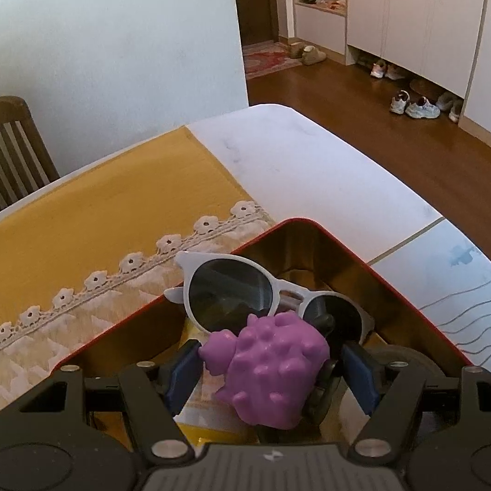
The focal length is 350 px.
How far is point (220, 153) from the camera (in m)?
0.349
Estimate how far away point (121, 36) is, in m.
0.754
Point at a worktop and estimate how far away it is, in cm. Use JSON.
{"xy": [322, 172], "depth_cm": 32.4}
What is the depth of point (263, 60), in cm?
223.6
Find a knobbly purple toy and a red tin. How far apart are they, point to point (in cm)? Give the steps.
Knobbly purple toy: pixel (270, 374), depth ≈ 12.4 cm
Red tin: pixel (388, 291), depth ≈ 17.3 cm
Offset across the image ≈ 6.6 cm
Depth offset = 17.3 - 12.4 = 4.9 cm
Distance = √(offset across the image² + depth offset²) = √(6.6² + 4.9²) = 8.2 cm
